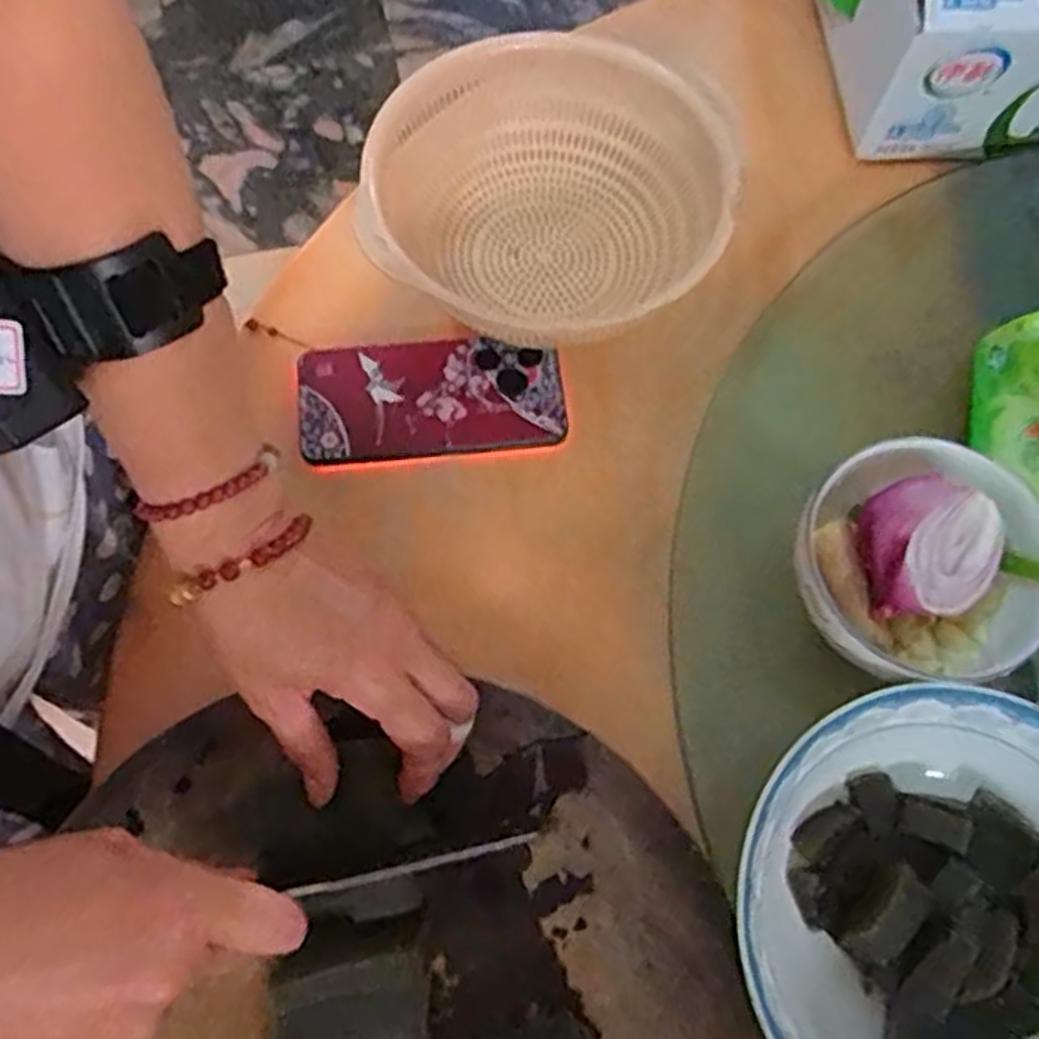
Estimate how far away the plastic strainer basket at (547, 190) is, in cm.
58.4
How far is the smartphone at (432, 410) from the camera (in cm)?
57.2
